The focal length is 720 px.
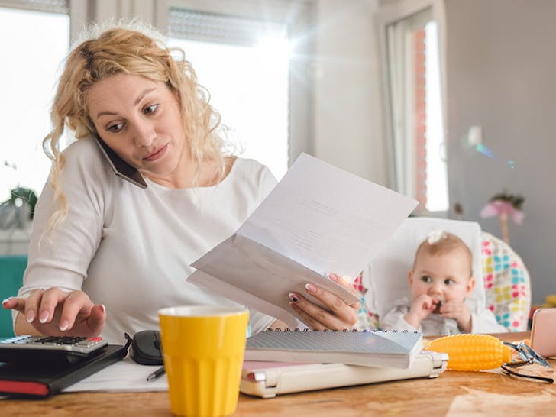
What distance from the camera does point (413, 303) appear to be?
1892 millimetres

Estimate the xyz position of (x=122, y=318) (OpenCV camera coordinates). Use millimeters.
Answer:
(-283, 200, 1329)

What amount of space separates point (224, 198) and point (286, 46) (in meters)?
3.56

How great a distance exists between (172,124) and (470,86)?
302 centimetres

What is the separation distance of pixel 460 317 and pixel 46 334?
45.1 inches

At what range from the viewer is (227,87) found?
4.63 m

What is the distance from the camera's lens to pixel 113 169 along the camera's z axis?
1.31 m

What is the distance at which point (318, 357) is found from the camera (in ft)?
2.65

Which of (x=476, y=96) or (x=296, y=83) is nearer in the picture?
(x=476, y=96)

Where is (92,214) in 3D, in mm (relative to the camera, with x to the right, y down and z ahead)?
(-329, 12, 1292)

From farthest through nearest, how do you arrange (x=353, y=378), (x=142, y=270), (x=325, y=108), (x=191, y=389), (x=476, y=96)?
(x=325, y=108), (x=476, y=96), (x=142, y=270), (x=353, y=378), (x=191, y=389)

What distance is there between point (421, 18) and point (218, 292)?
3.77 meters

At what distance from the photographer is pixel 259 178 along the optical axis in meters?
1.47

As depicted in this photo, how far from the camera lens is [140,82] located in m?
1.32

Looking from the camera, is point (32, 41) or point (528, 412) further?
point (32, 41)

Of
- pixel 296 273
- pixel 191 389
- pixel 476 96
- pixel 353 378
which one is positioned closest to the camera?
pixel 191 389

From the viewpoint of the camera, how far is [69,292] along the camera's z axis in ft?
3.64

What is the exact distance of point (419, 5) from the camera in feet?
14.3

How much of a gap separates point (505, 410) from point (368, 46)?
4.42m

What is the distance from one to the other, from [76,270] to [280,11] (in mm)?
3844

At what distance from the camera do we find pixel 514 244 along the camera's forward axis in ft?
12.2

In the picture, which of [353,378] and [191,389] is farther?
[353,378]

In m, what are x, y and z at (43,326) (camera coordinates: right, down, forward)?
(-0.34, 0.17, 1.07)
